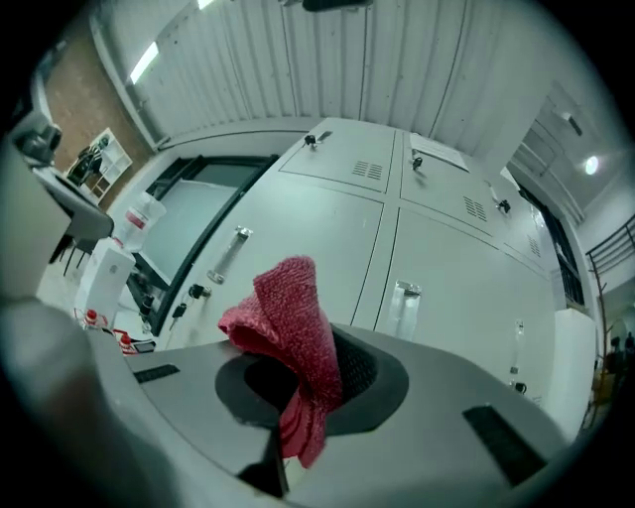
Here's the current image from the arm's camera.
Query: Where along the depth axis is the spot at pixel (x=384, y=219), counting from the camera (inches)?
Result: 10.0 in, roughly.
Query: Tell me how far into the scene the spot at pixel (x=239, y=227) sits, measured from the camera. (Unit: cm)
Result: Approximately 26.5 cm.
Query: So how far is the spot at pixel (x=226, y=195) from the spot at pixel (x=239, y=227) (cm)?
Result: My estimate is 162.0 cm.
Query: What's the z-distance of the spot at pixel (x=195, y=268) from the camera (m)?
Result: I'd estimate 0.232 m.
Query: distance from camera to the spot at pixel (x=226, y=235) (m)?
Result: It's about 0.260 m away.
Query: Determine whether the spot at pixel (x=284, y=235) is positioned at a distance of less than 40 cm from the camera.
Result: yes
